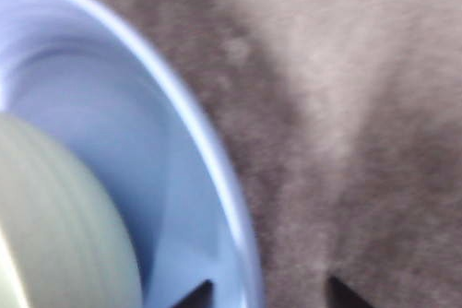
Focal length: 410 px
In the frame, the blue plate at 180,177 relative to the green bowl at 41,278 is on the right.
Sliding the green bowl at 41,278 over to the blue plate at 180,177 would move it in the image in this vertical direction: up.
